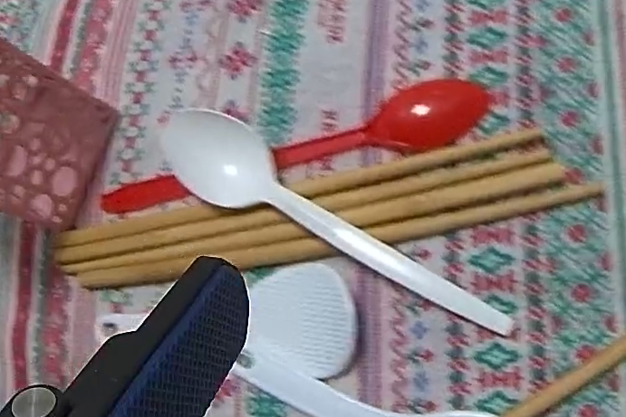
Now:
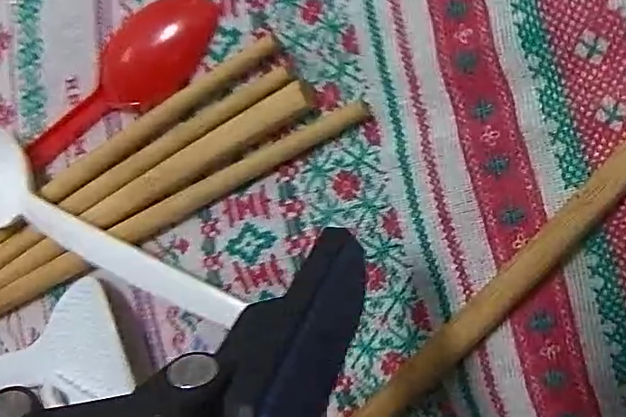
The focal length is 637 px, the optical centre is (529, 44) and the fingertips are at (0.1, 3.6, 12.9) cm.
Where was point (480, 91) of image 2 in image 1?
out of view
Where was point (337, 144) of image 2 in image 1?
[573, 206]
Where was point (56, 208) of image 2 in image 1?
[311, 203]
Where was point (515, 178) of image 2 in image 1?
out of view
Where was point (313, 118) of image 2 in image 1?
[558, 187]
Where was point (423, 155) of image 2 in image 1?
out of view
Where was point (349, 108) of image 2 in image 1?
[588, 186]
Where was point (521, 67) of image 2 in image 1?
out of view
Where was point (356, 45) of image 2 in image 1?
[600, 148]
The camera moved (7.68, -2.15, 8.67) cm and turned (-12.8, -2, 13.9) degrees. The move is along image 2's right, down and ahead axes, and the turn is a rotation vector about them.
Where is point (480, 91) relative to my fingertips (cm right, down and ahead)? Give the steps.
In image 1: out of view, so can't triangulate
Depth by eye ≈ 13.6 cm
Right of the camera = (x - centre x) × depth / focal length = (480 - 529) × 13.6 / 637 = -1.0 cm
Down from the camera = (y - centre y) × depth / focal length = (91 - 44) × 13.6 / 637 = 1.0 cm
Offset = (right, down, depth) - fingertips = (-1.0, 1.0, 13.6) - (0.1, 3.6, 12.9) = (-1.1, -2.6, 0.7) cm
Between the fingers? no
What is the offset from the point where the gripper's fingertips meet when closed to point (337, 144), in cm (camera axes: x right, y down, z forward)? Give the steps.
In image 1: (573, 206)
Lens distortion: small
Corrected for the turn = (573, 206) rotated by (12.8, 2, -13.9) degrees = (614, 45)
Parallax in x = 614 - 337 = 277 px
Pixels from centre = 614 - 529 = 85 px
Depth = (focal length × move right - pixels from centre × move ahead) / parallax = (637 × 7.68 - 85 × 8.67) / 277 = (4892.16 - 736.95) / 277 = 4155.21 / 277 = 15.0 cm
Right of the camera ≈ -4.7 cm
Down from the camera ≈ 2.4 cm
Offset = (right, down, depth) - fingertips = (-4.7, 2.4, 15.0) - (0.1, 3.6, 12.9) = (-4.8, -1.2, 2.1) cm
Between the fingers? no
